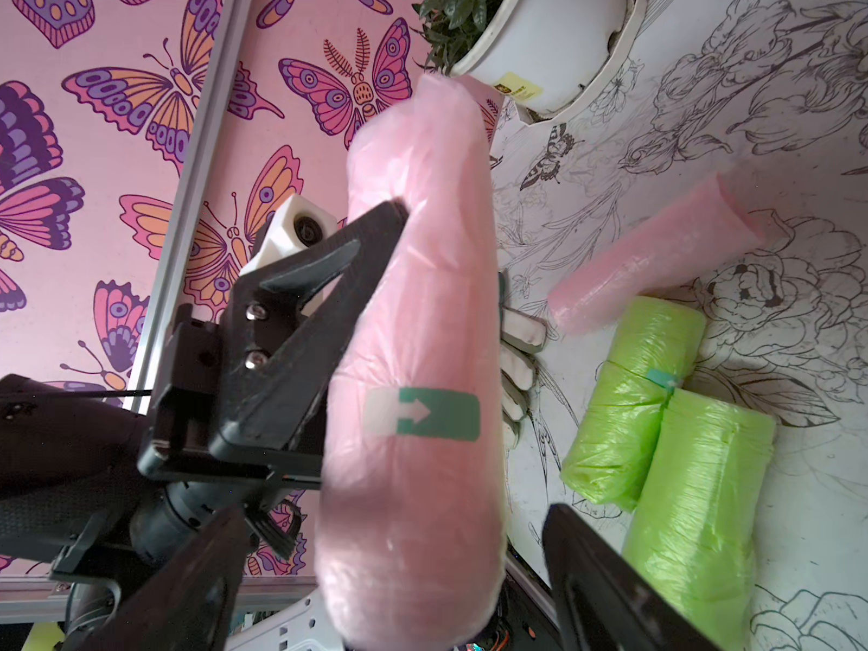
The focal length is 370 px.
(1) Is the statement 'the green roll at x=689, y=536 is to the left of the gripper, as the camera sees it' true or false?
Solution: false
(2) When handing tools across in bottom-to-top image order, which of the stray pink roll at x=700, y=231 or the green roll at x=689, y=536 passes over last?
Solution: the stray pink roll
